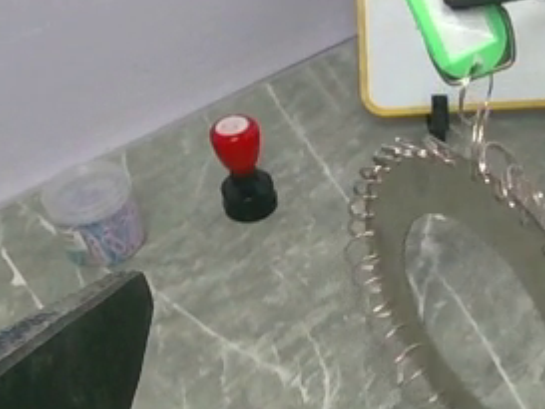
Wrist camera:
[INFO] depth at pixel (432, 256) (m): 0.534
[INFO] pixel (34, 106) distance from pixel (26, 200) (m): 0.077
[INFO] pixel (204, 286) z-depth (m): 0.549
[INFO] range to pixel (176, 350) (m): 0.510
